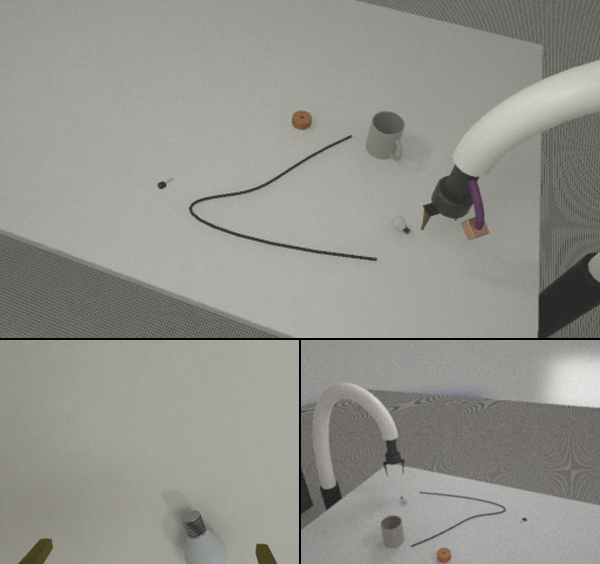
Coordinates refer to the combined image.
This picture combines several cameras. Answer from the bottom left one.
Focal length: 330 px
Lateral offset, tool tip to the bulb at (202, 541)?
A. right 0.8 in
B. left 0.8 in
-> A
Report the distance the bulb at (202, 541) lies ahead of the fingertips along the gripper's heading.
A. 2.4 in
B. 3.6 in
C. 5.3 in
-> B
